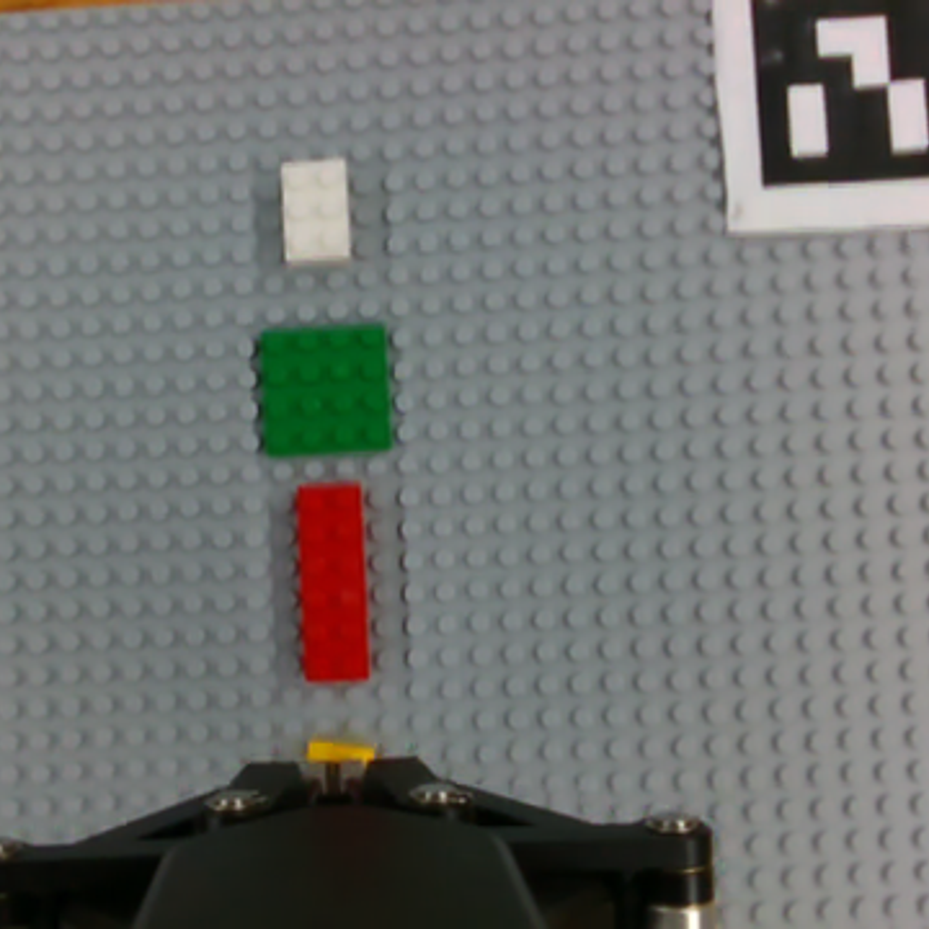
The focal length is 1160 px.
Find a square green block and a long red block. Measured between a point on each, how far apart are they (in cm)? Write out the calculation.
Square green block: pixel (323, 365), depth ≈ 29.1 cm
Long red block: pixel (329, 501), depth ≈ 28.5 cm
Offset across the image ≈ 3.4 cm
Depth offset = 29.1 - 28.5 = 0.6 cm
Distance = sqrt(offset across the image^2 + depth offset^2) = sqrt(3.4^2 + 0.6^2) = 3.5 cm
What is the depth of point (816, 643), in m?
0.284
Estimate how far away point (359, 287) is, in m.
0.297
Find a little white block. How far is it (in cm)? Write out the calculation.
Location: (313, 179)
Edges: (313, 162), (318, 265)
Size in pixels = sqrt((318 - 313)^2 + (265 - 162)^2) = 103 px
True size ≈ 2.6 cm
Distance from the camera = focal length * true size / size in pixels = 1160 * 2.6 / 103 = 29.3 cm
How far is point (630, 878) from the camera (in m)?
0.129
